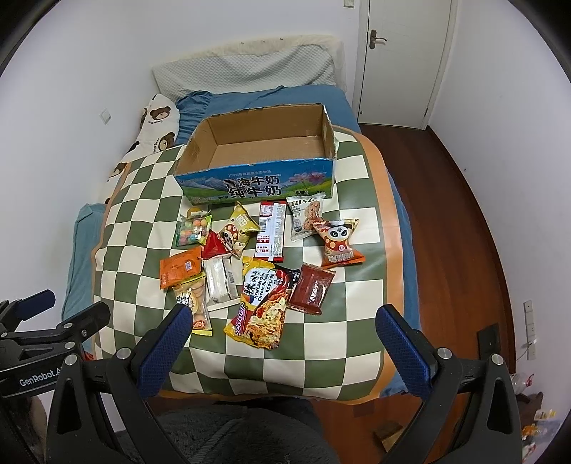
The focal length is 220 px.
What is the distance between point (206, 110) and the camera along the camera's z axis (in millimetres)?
1304

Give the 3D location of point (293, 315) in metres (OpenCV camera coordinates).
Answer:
(0.017, 0.137, 0.393)

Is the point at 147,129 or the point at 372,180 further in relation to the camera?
the point at 147,129

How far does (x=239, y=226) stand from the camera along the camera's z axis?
438 millimetres

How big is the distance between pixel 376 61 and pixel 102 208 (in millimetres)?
2126

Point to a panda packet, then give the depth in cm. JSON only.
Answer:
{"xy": [339, 243], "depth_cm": 38.1}

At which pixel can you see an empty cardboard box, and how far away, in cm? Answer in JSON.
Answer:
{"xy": [257, 178], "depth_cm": 41.2}

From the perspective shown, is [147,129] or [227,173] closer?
[227,173]

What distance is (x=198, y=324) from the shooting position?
38.8 centimetres

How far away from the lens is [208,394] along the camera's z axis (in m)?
0.409

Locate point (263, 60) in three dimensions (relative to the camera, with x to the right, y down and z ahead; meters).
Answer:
(-0.148, -1.299, 1.193)

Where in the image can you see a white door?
(399,53)

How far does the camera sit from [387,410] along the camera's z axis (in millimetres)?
797

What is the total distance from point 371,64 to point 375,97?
13.37 inches

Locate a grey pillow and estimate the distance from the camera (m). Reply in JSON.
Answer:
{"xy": [249, 71], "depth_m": 1.262}

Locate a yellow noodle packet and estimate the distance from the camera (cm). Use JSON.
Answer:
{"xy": [262, 303], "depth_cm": 38.6}

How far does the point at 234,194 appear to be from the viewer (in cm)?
45.6

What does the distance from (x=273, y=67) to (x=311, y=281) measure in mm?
1586

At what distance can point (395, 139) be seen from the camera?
5.564 ft

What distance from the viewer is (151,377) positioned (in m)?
0.067

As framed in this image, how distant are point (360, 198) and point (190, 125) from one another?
1315mm

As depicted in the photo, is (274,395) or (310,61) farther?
(310,61)
